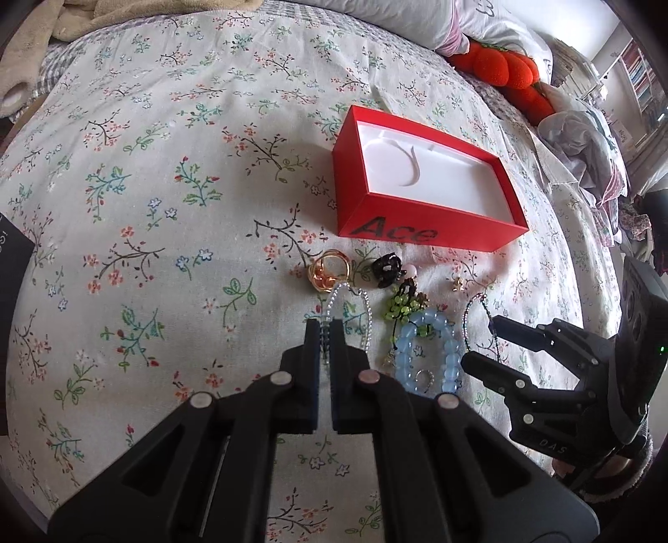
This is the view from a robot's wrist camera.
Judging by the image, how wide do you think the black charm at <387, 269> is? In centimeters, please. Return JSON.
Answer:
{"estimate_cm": 2.1}
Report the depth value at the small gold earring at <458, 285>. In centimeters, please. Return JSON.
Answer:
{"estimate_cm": 19.9}
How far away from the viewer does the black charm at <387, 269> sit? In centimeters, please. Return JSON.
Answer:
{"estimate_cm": 17.7}
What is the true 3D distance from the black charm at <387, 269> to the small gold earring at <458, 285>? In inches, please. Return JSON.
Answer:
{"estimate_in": 3.0}
